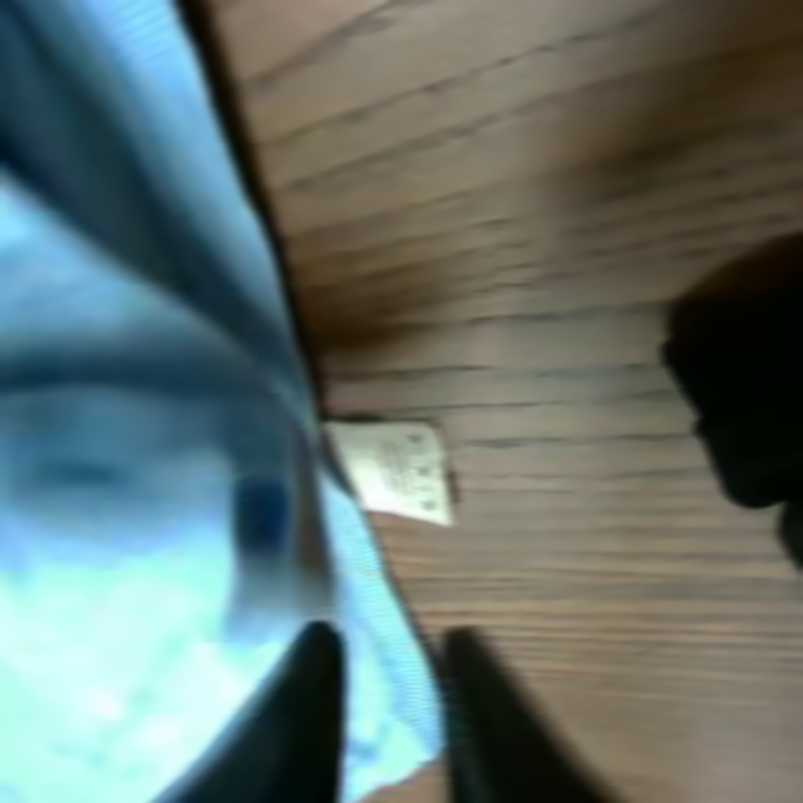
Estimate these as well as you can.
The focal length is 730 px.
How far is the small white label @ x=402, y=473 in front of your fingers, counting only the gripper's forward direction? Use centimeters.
Approximately 6.9cm

